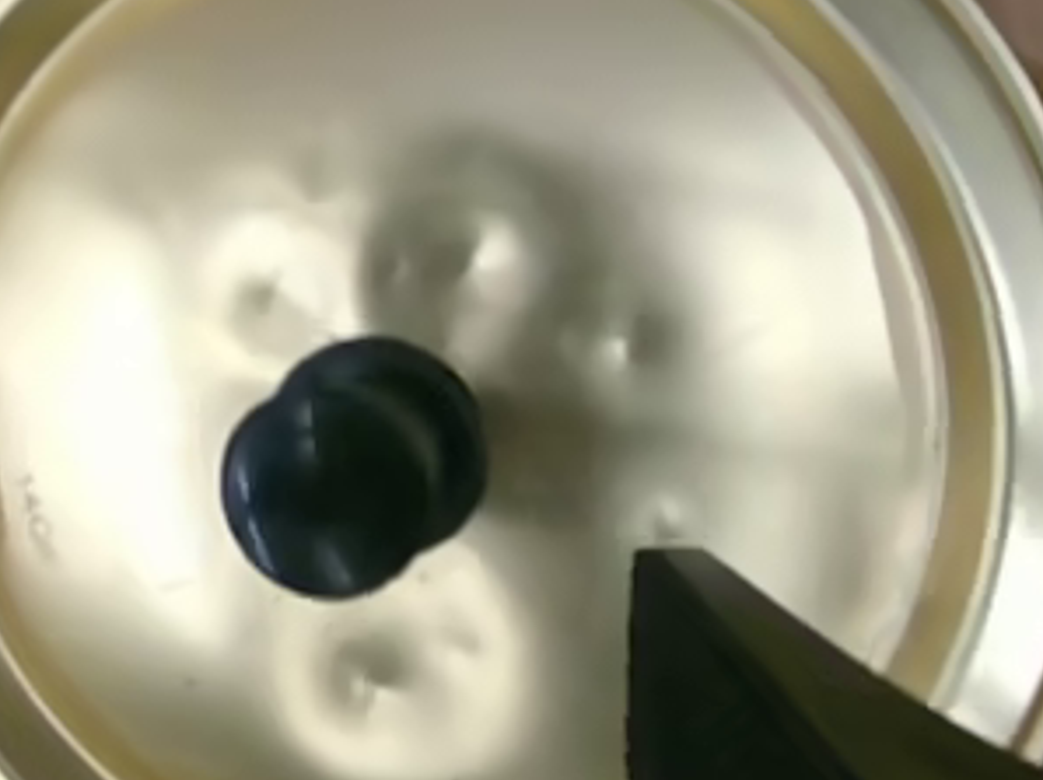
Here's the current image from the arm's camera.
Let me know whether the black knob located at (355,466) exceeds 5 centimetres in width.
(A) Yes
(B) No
(B)
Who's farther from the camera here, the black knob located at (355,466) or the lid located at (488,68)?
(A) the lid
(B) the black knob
(A)
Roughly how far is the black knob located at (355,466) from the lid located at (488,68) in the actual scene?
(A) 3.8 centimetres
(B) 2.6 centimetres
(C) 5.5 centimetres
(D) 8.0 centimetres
(C)
